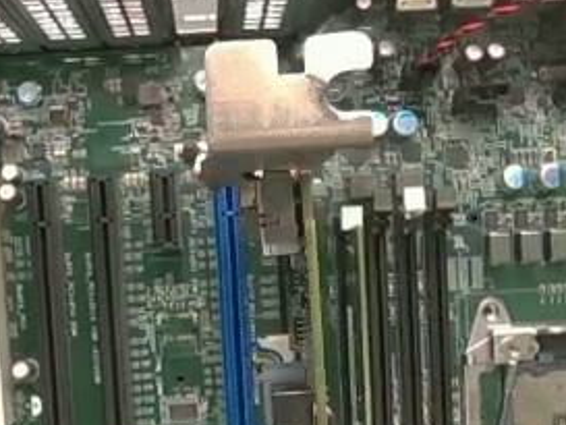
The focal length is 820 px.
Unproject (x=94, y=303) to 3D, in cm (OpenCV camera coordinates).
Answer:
(-6.3, 3.1, 27.0)

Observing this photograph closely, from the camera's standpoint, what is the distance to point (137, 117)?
0.275m

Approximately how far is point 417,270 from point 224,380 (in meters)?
0.075

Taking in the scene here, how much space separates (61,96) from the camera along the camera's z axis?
273 millimetres

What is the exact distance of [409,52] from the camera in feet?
0.928

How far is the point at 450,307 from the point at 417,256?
2.1 centimetres

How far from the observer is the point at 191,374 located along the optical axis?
0.273 m

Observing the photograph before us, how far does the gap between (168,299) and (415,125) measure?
0.100 m

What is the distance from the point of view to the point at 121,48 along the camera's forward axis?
10.86 inches

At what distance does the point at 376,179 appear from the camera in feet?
0.914

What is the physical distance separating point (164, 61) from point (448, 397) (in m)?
0.148

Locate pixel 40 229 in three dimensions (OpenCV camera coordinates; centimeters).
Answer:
(-7.9, 0.5, 26.4)

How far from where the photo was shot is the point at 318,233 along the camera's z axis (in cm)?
27.7

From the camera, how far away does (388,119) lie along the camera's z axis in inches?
11.05
